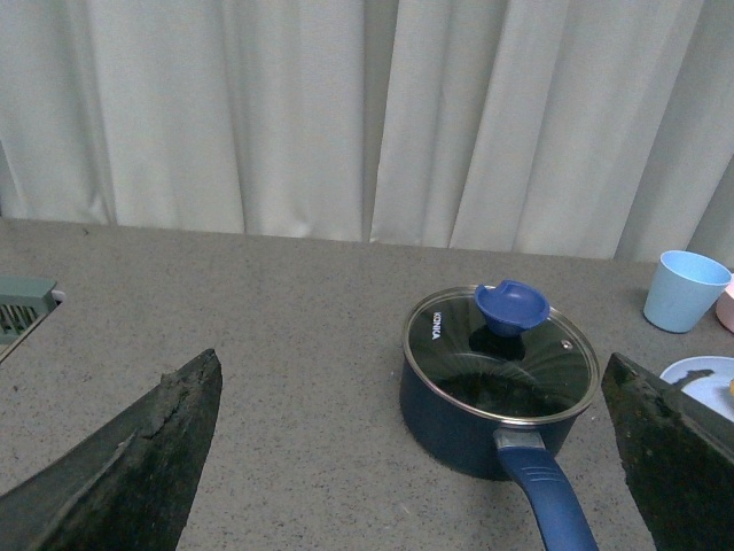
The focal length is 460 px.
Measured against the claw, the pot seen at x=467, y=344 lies right.
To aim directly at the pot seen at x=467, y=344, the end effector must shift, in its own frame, down.
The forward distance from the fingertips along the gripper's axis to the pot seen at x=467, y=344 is 9 in.
